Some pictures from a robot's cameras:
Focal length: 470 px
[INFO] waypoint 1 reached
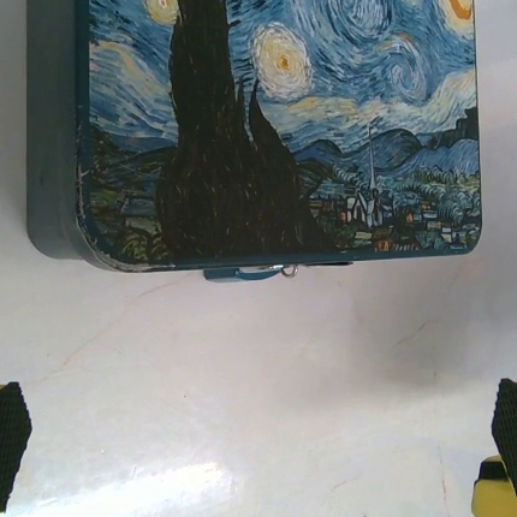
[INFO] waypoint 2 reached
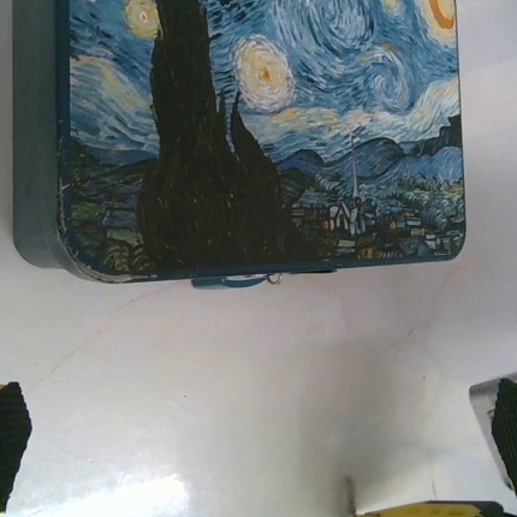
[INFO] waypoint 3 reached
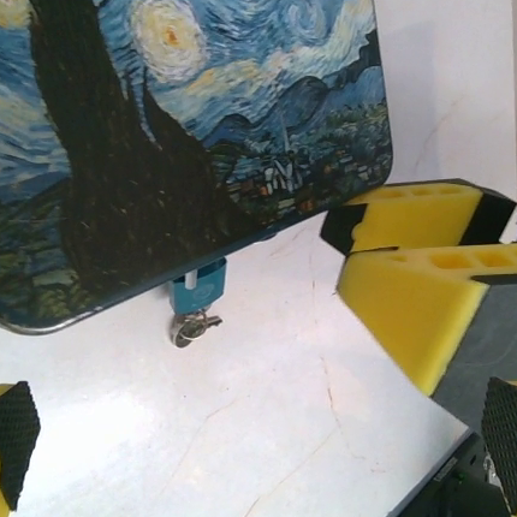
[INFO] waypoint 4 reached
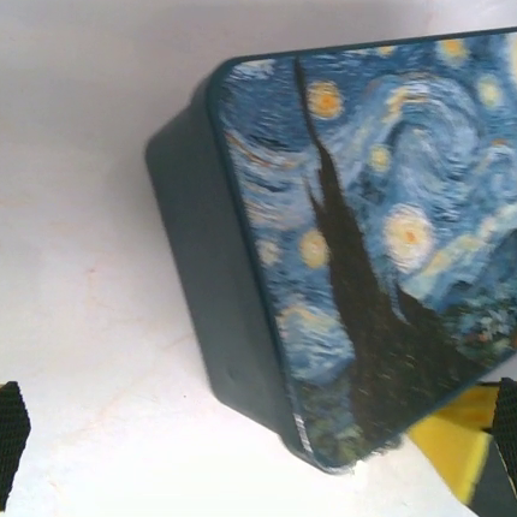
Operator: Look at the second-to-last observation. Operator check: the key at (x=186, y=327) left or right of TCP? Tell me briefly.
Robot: Left, no doubt.
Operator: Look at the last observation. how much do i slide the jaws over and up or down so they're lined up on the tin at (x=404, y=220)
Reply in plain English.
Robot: Needs 5.0 cm to the right and 0.6 cm up to point at the tin at (x=404, y=220).
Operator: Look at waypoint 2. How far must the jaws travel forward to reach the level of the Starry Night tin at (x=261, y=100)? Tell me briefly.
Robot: The Starry Night tin at (x=261, y=100): 7.8 cm.
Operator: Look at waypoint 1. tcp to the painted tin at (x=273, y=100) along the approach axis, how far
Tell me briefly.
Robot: About 7.5 cm along the axis.
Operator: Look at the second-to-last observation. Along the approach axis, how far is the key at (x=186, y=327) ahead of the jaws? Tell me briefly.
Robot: 10.7 cm along the approach axis.
